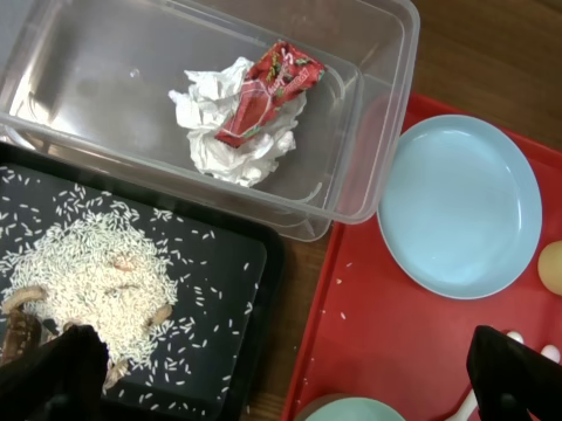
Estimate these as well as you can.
The photo places the point at column 169, row 247 at a depth of 33 cm.
Of the point at column 13, row 34 and the point at column 438, row 101, the one with the larger depth is the point at column 438, row 101.
Depth comparison of the point at column 477, row 154 and the point at column 267, row 176: the farther is the point at column 477, row 154.
Seen from the camera, the point at column 362, row 319 lies at a depth of 36 cm.
The estimated depth of the point at column 8, row 174 from the camera is 32 cm.
From the point at column 13, row 34 to the point at column 267, row 176 it is 24 cm.
